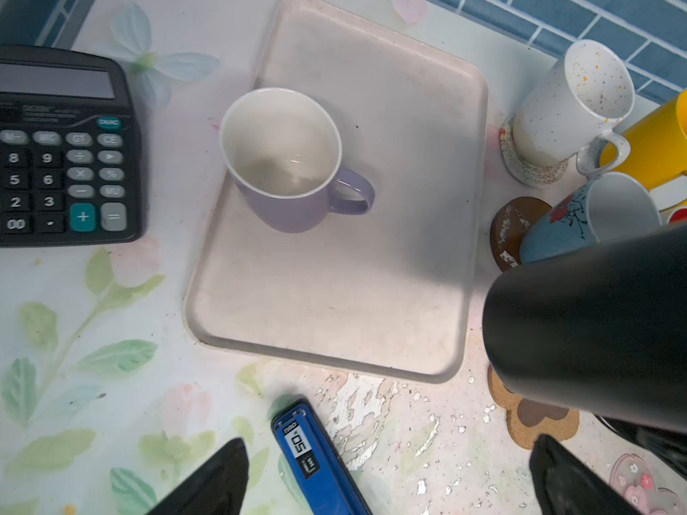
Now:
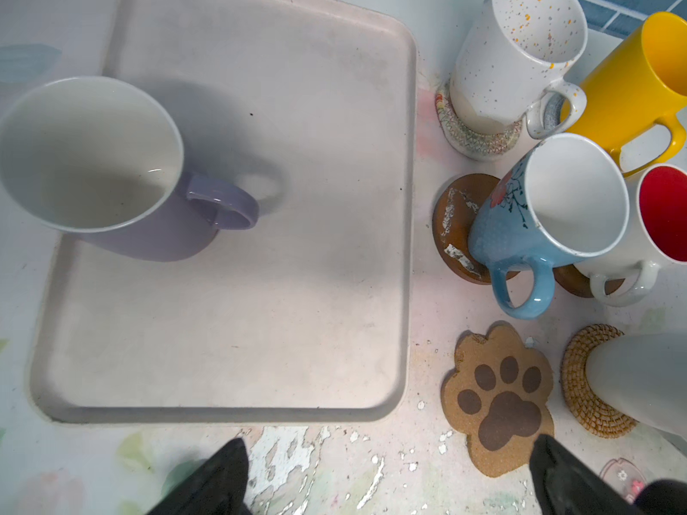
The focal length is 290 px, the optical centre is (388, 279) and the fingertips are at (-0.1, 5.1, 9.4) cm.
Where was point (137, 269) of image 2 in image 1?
[265, 235]
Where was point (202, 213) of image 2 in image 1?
[328, 198]
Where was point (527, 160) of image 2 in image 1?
[587, 188]
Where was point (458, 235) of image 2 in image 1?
[512, 244]
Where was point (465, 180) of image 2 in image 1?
[520, 201]
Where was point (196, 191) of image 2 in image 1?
[341, 180]
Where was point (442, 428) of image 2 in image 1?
[487, 402]
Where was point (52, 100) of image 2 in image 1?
[259, 101]
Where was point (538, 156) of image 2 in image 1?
[596, 187]
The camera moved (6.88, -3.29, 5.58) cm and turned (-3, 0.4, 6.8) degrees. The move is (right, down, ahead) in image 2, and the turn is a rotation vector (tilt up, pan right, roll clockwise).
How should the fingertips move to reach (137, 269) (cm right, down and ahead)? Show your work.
In image 1: (265, 235)
Lens distortion: small
With the camera's turn undone = (265, 235) rotated by (3, -0.4, -6.8) degrees = (256, 234)
Disparity in x = 256 - 137 = 119 px
Pixels from centre = 256 - 388 = -132 px
Depth = (focal length * move right - pixels from centre * move ahead) / disparity = (290 * 6.88 - (-132) * 5.58) / 119 = (1995.2 - (-736.56)) / 119 = 2731.76 / 119 = 23.0 cm
Right of the camera = (x - centre x) * depth / focal length = (137 - 388) * 23.0 / 290 = -19.9 cm
Down from the camera = (y - centre y) * depth / focal length = (269 - 279) * 23.0 / 290 = -0.8 cm
From the fingertips = (right, down, depth) - fingertips = (-19.9, -0.8, 23.0) - (-0.1, 5.1, 9.4) = (-19.8, -5.9, 13.6) cm
Between the fingers? no
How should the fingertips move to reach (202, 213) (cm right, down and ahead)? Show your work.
In image 1: (328, 198)
Lens distortion: small
With the camera's turn undone = (328, 198) rotated by (3, -0.4, -6.8) degrees = (315, 189)
Disparity in x = 315 - 202 = 113 px
Pixels from centre = 315 - 388 = -73 px
Depth = (focal length * move right - pixels from centre * move ahead) / disparity = (290 * 6.88 - (-73) * 5.58) / 113 = (1995.2 - (-407.34)) / 113 = 2402.54 / 113 = 21.3 cm
Right of the camera: about -13.7 cm
Down from the camera: about -4.6 cm
From the fingertips = (right, down, depth) - fingertips = (-13.7, -4.6, 21.3) - (-0.1, 5.1, 9.4) = (-13.6, -9.7, 11.9) cm
Between the fingers? no
